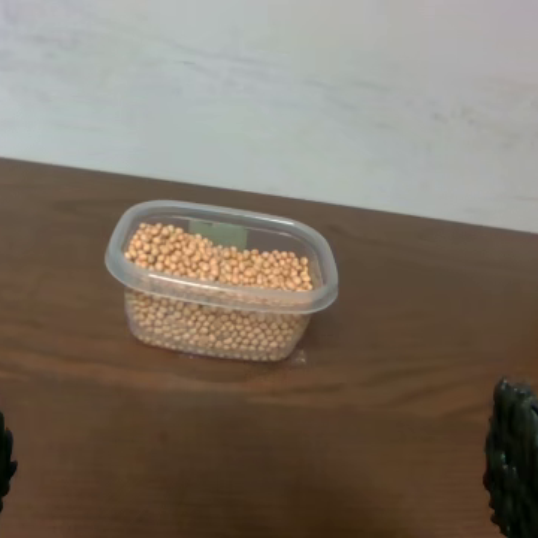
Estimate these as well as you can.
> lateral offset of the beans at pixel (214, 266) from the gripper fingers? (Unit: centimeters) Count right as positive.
-1.9
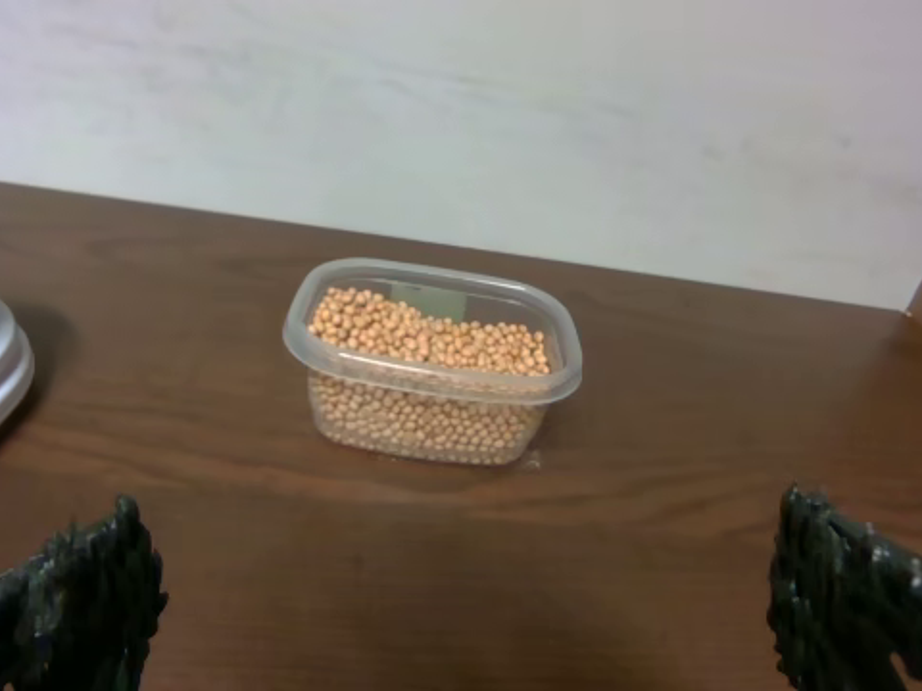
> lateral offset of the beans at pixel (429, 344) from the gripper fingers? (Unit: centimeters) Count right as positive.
-1.5
